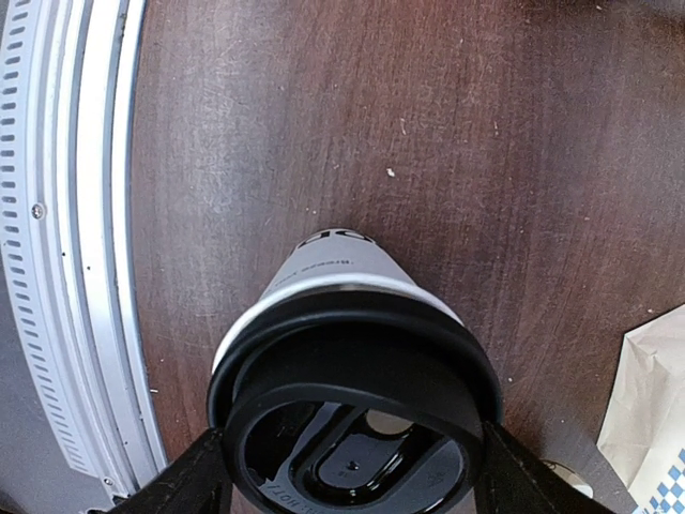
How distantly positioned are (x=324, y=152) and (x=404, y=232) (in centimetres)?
6.4

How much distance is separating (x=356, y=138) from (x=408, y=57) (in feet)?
0.181

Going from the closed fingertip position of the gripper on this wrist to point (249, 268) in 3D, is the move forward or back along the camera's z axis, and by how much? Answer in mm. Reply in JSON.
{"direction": "forward", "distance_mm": 118}

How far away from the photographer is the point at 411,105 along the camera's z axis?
0.613ft

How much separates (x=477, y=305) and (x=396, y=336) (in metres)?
0.164

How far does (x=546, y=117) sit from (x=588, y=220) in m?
0.078

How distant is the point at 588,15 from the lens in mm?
169

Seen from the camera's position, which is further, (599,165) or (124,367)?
(124,367)

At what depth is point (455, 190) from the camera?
0.203 metres

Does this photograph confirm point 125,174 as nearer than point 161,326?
Yes

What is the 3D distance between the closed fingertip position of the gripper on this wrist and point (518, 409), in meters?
0.232

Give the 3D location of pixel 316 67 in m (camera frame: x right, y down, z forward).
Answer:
(-0.017, -0.100, 0.178)

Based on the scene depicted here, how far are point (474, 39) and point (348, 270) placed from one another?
0.165 meters

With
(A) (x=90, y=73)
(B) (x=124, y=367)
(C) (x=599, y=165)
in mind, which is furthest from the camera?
(B) (x=124, y=367)

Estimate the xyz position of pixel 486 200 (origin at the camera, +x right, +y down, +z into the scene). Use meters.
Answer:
(0.083, -0.032, 0.206)

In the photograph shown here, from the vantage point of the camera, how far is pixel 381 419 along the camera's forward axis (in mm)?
78

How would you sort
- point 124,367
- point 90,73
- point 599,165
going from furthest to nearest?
point 124,367
point 599,165
point 90,73

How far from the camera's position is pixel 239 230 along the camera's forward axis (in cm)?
20.3

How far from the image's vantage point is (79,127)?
0.573 ft

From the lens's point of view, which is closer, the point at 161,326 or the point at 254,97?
the point at 254,97

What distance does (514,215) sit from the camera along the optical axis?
0.209 m

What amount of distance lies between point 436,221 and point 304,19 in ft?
0.451

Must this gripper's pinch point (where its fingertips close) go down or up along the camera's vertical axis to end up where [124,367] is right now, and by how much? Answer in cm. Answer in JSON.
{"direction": "down", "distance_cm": 3.0}

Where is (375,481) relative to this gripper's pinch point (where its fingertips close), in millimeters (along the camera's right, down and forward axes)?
(6, 6, -8)

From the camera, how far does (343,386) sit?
0.067m

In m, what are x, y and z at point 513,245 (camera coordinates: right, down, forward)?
(0.105, -0.006, 0.216)

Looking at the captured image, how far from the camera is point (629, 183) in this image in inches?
8.15
